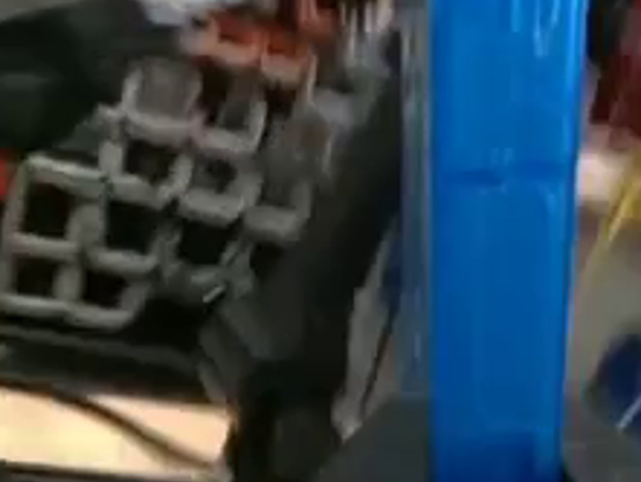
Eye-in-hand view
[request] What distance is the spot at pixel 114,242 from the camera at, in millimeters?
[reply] 2209
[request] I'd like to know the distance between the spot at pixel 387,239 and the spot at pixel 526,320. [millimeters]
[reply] 438
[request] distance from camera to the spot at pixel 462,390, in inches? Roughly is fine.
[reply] 3
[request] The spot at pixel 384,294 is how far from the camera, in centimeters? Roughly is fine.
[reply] 52
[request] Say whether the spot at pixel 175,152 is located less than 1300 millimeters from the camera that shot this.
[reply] No
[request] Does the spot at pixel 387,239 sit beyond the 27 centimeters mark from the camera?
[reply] Yes
